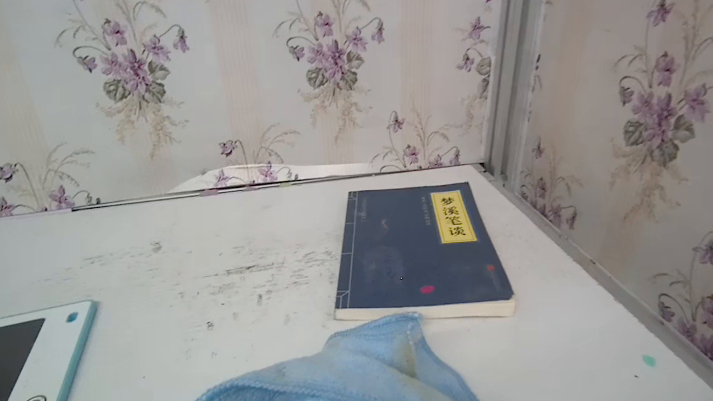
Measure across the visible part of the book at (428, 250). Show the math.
Physical size ≈ 12.6 cm
Edges: (341, 253), (494, 249)
Size in the image = sqrt((494 - 341)^2 + (253 - 249)^2) = 153 px
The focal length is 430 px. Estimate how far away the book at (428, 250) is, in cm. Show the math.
Depth = focal length * physical size / size in the image = 430 * 12.6 / 153 = 35.4 cm
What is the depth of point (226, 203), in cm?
45.4
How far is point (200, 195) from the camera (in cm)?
48.6
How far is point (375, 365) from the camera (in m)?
0.207
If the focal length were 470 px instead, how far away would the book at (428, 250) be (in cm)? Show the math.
Depth = focal length * physical size / size in the image = 470 * 12.6 / 153 = 38.7 cm
